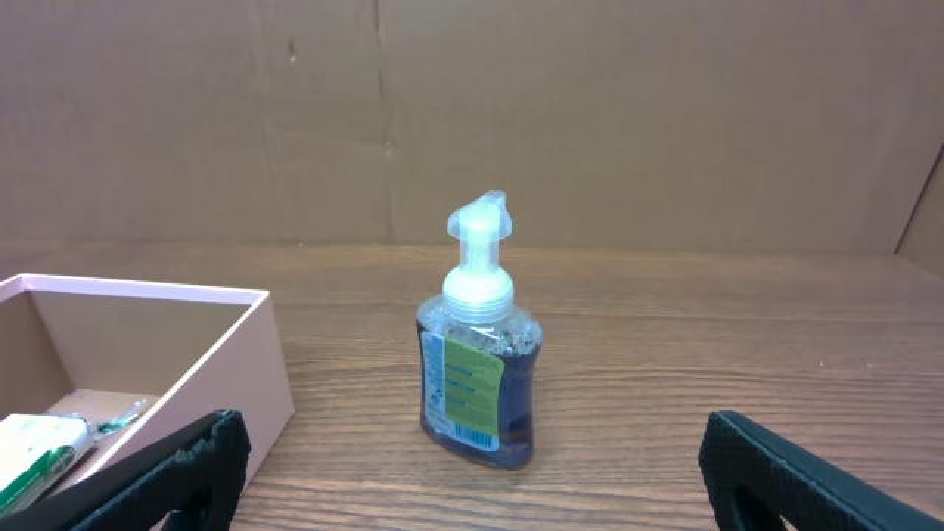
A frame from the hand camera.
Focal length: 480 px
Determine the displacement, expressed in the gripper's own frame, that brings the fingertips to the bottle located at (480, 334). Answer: 0.6 cm right / 8.0 cm down / 16.2 cm forward
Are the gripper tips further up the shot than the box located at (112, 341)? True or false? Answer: false
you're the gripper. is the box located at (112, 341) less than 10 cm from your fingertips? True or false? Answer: false
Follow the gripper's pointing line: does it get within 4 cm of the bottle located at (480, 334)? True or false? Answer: false
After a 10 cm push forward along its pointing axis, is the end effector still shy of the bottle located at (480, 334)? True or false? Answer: true
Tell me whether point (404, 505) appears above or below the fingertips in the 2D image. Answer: below
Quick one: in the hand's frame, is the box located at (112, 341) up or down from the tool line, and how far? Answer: 12.4 cm down
